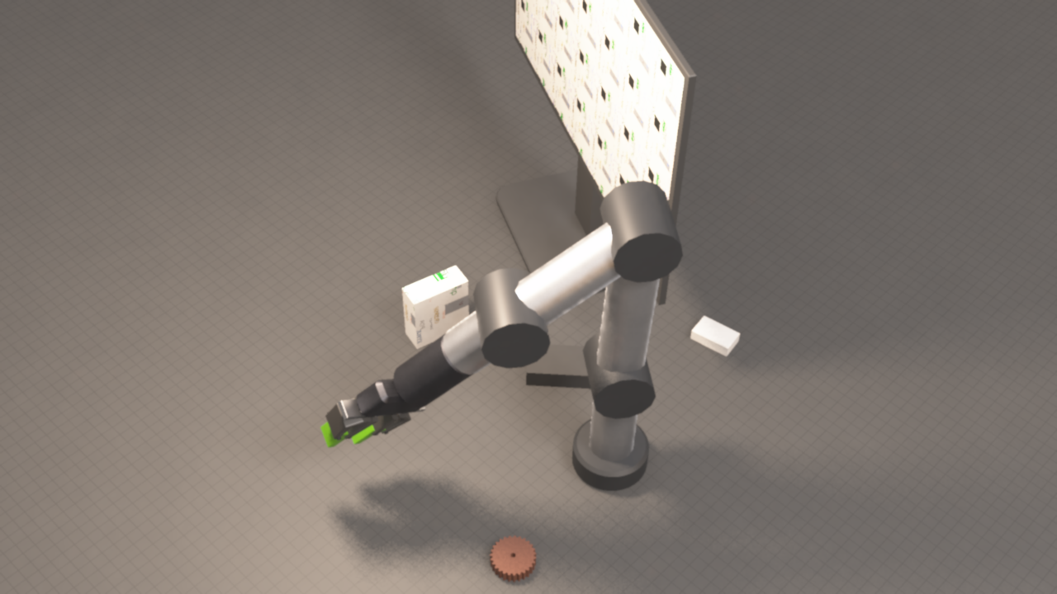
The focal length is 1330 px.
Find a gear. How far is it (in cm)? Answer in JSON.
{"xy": [513, 558], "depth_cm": 140.3}
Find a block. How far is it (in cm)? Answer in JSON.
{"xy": [715, 336], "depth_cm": 161.5}
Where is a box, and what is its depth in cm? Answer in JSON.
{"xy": [435, 305], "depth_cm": 157.9}
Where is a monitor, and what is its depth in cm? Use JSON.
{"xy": [603, 114], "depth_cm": 152.5}
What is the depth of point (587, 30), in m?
1.511
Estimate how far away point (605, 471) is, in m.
1.456
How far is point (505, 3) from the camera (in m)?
2.102
